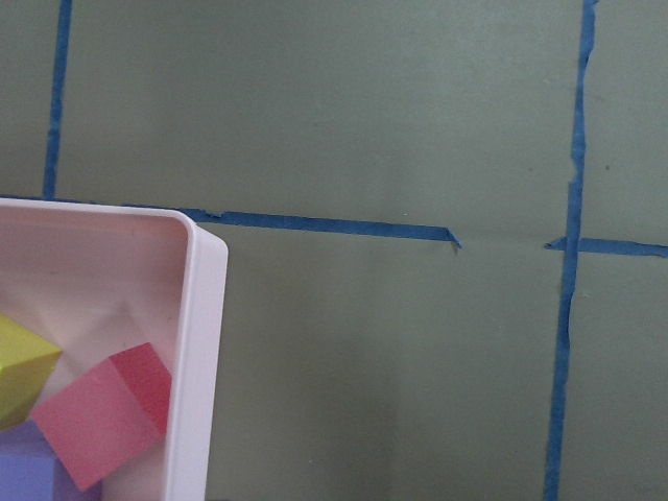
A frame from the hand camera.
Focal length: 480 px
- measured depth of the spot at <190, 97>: 372 millimetres
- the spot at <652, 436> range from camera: 347 millimetres
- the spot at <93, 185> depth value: 373 millimetres
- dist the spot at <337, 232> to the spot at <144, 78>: 192 millimetres
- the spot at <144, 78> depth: 374 millimetres
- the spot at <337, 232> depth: 363 millimetres
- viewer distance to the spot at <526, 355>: 353 millimetres
